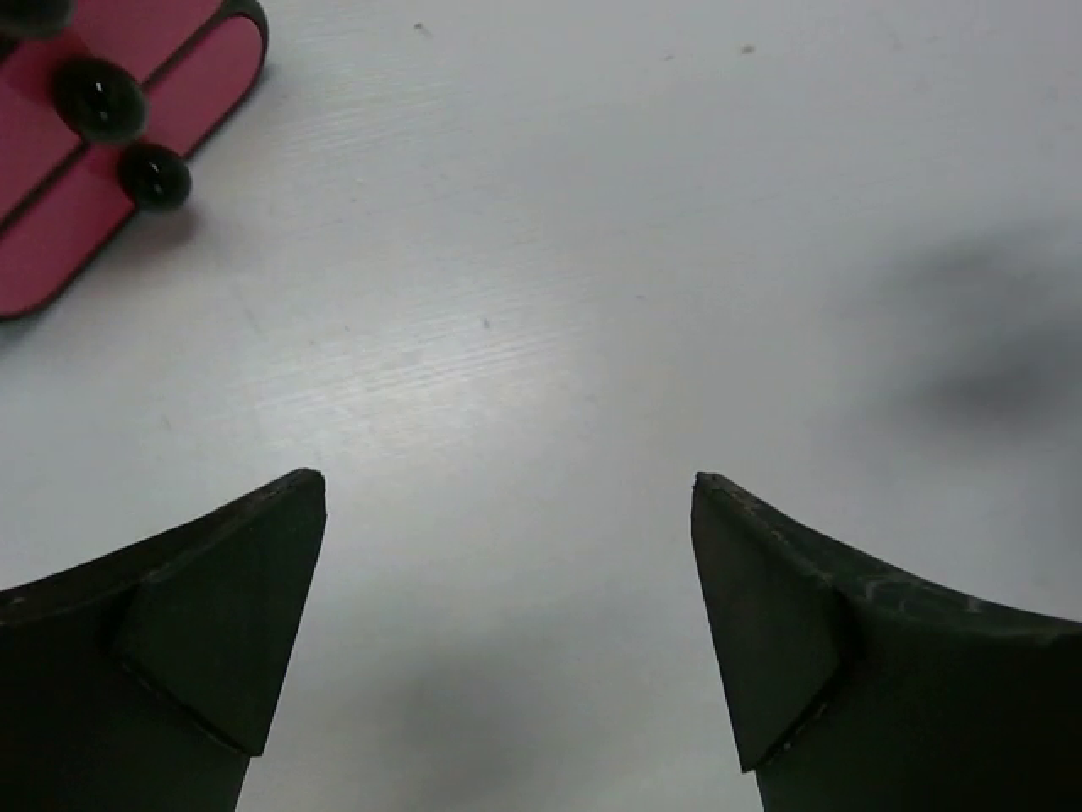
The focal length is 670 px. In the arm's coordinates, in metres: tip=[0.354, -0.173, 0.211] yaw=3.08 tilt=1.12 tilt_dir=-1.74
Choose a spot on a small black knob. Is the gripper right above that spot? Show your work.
Small black knob: at (98, 100)
Where the gripper would land: (434, 527)
Gap right in the picture: about -0.137 m
Gap up in the picture: about 0.148 m
Picture right, in the arm's axes = (cos(yaw), sin(yaw)) = (cos(3.08), sin(3.08)) = (-0.998, 0.062)
Picture up, in the arm's axes = (-sin(yaw), cos(yaw)) = (-0.062, -0.998)
Move = gap right * picture right + gap up * picture up = -0.137 * (-0.998, 0.062) + 0.148 * (-0.062, -0.998) = (0.128, -0.156) m
Goal = tip + move = (0.354, -0.173) + (0.128, -0.156) = (0.482, -0.329) m
Distance to move = sqrt(0.128^2 + (-0.156)^2) = 0.202 m
Lined up (within 0.02 m)? 0.202 >= 0.02, so no
